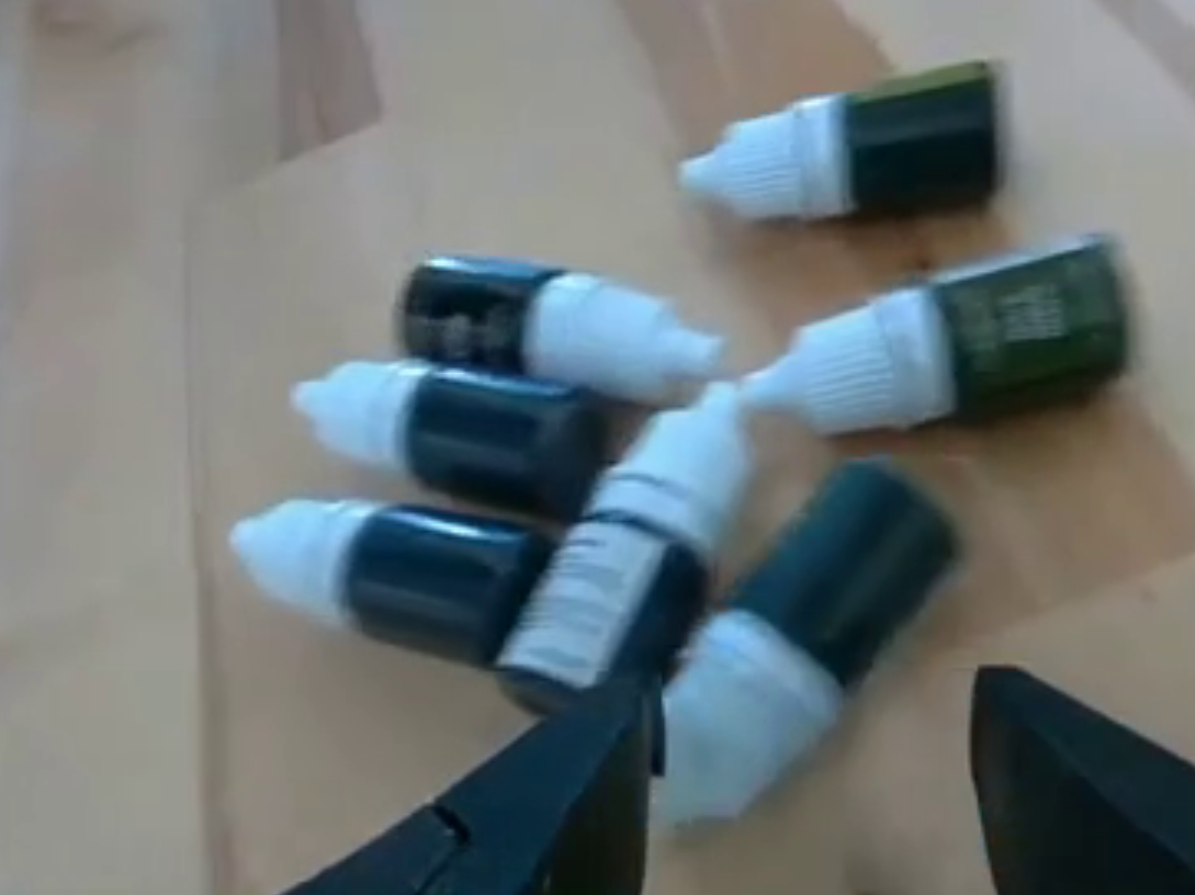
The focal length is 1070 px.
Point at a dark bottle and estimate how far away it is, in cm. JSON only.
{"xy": [492, 439], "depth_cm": 14.0}
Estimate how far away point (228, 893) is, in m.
0.13
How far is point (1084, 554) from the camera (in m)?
0.13
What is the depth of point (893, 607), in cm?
11.7
